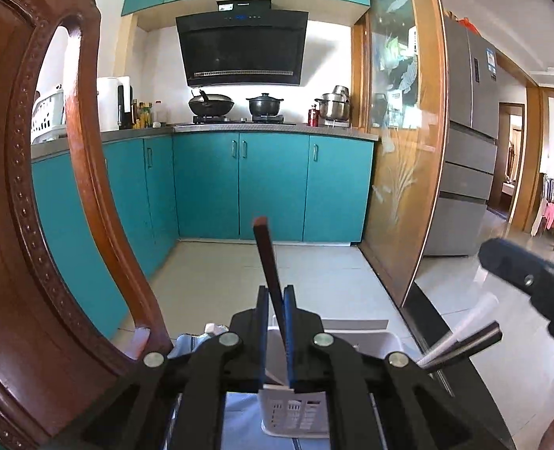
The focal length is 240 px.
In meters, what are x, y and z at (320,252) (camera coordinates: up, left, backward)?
(-0.185, -0.289, -1.591)

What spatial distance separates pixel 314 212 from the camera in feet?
5.147

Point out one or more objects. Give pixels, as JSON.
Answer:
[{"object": "brown chopstick", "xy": [268, 259]}]

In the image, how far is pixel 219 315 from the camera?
39.39 inches

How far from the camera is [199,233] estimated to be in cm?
160.2

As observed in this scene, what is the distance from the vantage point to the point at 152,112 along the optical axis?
168.6 centimetres

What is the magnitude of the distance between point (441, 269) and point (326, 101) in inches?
58.97

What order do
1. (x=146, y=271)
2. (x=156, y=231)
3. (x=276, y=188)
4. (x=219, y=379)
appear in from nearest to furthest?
(x=219, y=379) → (x=146, y=271) → (x=156, y=231) → (x=276, y=188)

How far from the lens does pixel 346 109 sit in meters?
1.668

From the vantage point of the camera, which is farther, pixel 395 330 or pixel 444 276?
pixel 444 276

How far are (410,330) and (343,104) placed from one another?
1.566 meters

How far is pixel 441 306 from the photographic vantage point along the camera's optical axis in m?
1.067

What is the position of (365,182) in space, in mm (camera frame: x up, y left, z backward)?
(279, -577, -1499)

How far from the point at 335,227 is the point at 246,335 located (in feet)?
5.203

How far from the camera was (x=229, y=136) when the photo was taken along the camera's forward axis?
4.492 feet

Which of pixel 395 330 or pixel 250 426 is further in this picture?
pixel 395 330

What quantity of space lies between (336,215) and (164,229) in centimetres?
109.7

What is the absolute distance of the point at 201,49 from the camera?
4.495 feet
